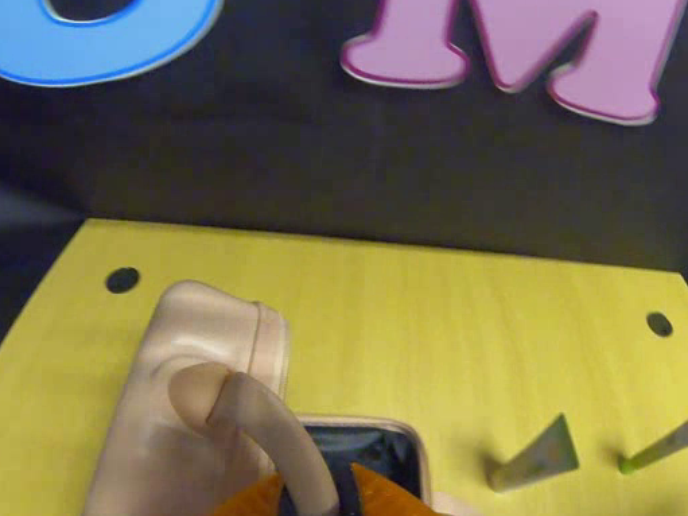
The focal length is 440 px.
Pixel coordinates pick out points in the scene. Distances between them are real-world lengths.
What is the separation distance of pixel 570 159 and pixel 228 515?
51.3cm

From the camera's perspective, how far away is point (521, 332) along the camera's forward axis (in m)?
0.536

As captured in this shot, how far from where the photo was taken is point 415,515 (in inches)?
4.03

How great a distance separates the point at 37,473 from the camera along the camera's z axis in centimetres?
33.3

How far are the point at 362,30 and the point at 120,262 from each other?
492mm

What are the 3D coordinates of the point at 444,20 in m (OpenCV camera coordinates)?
(0.093, -0.240, 0.324)

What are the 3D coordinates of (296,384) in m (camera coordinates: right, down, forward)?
(-0.053, 0.164, 0.470)

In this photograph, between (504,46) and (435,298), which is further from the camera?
(435,298)

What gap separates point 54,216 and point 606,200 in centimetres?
84.6

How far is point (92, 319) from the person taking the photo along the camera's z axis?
0.505 m

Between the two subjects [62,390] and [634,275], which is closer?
[62,390]

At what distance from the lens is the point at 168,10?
30.2cm

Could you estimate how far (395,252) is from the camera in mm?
634

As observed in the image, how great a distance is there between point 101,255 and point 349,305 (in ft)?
1.283

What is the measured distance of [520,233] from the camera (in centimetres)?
58.1

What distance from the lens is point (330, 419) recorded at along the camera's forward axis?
0.367m

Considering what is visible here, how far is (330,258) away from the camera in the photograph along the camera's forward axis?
618mm

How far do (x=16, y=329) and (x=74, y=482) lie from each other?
0.274m

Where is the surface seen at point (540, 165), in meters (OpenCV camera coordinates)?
(0.235, -0.127, 0.467)

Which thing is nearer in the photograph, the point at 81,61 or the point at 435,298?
the point at 81,61

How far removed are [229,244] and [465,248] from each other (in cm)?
35.1
